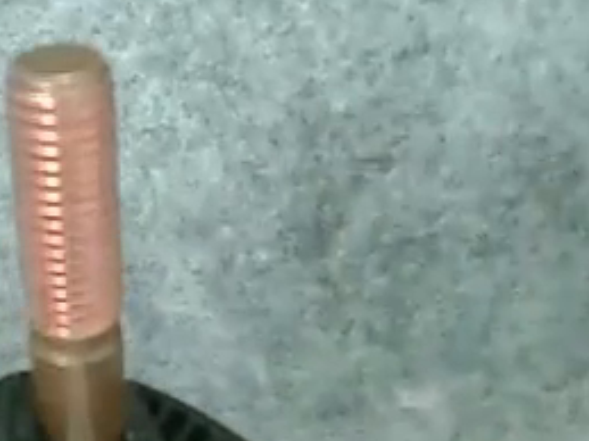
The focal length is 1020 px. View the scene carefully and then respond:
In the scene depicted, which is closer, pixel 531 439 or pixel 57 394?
pixel 57 394

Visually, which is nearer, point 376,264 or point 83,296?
point 83,296

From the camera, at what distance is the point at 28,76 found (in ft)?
0.29

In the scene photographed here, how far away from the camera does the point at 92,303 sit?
103 millimetres

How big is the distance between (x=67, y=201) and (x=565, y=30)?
11.3 centimetres

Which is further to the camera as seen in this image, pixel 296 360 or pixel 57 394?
pixel 296 360

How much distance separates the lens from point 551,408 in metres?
0.21

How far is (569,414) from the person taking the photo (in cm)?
21.7

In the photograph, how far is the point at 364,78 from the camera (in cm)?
17.9

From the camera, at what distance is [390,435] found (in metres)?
0.21

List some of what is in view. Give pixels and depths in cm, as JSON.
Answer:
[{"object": "bolt", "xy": [62, 235], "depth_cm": 9.7}]

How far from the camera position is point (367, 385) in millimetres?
207

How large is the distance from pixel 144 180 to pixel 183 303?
2.6 cm

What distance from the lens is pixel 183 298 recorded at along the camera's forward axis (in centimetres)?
19.2

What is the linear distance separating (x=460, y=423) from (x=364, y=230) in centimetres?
4.9

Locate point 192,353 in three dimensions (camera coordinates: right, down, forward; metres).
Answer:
(-0.020, 0.026, 0.197)

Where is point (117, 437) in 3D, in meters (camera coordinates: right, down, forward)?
(-0.020, 0.025, 0.115)

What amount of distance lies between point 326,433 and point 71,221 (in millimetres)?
124
